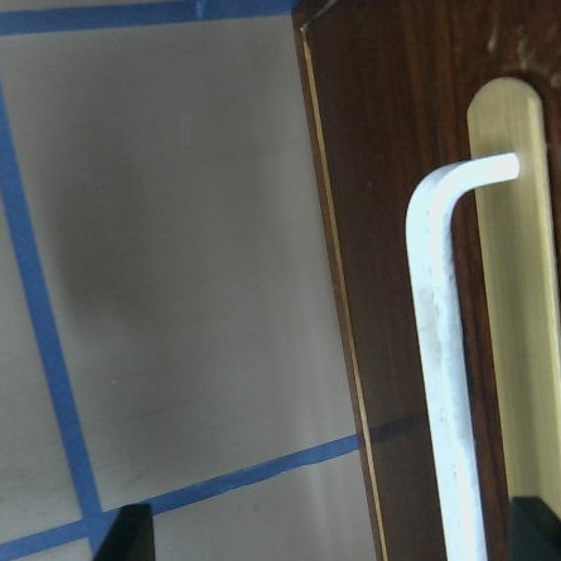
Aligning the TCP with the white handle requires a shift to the right.
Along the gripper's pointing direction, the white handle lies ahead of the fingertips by 8 millimeters.
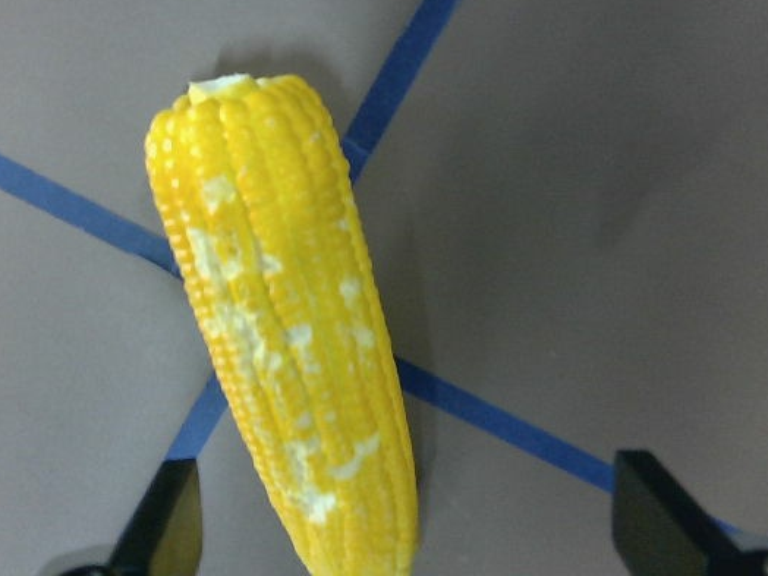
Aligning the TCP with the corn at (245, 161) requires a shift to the left.
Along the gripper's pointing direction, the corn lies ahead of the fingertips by 7 millimeters.
